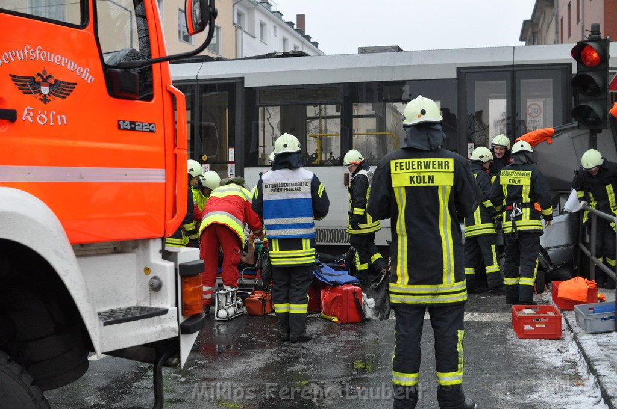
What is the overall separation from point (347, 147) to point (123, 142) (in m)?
7.73

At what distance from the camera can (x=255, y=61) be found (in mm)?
11336

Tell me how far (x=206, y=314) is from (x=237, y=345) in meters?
1.46

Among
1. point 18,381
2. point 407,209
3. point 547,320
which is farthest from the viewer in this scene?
point 547,320

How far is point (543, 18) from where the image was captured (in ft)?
133

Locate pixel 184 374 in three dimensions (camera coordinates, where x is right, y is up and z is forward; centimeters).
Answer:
(-102, -139, 529)

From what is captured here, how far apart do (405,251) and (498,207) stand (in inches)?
174

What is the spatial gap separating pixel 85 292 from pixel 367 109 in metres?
8.34

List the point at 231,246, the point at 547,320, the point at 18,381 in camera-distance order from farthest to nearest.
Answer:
the point at 231,246 > the point at 547,320 > the point at 18,381

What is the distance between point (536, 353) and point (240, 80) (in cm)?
736

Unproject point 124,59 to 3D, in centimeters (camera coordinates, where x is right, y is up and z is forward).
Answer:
(-95, 75, 335)

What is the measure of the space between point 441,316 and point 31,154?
2.58 metres

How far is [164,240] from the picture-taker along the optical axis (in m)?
3.43

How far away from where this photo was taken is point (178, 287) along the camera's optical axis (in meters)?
3.36

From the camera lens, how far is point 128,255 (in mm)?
3291

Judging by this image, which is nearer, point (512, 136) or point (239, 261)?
point (239, 261)

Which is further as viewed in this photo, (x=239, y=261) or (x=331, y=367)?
(x=239, y=261)

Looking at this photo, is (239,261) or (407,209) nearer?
(407,209)

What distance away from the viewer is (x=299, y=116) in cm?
1099

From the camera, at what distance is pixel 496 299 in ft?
27.1

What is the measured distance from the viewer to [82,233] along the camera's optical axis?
3027 mm

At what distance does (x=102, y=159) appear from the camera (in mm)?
3111

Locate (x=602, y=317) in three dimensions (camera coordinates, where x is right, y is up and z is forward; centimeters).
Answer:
(263, -102, 579)
